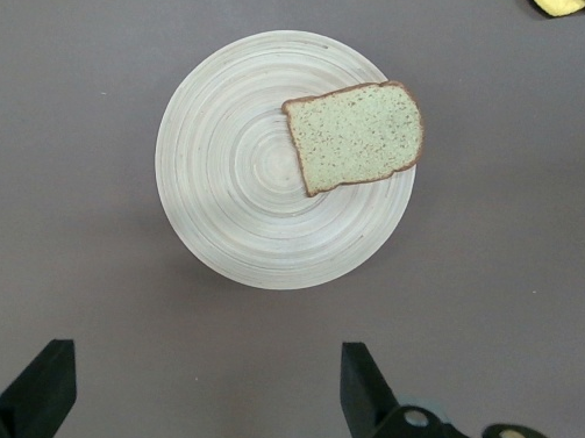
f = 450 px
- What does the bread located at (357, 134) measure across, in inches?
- That'd be about 5.4 in.
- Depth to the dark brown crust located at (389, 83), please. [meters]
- 0.477 m.
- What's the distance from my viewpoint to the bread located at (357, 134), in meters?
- It's about 0.499 m away.
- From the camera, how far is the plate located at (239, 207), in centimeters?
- 54.6 cm.
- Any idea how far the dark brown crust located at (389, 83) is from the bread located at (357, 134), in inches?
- Roughly 2.5 in in a straight line.
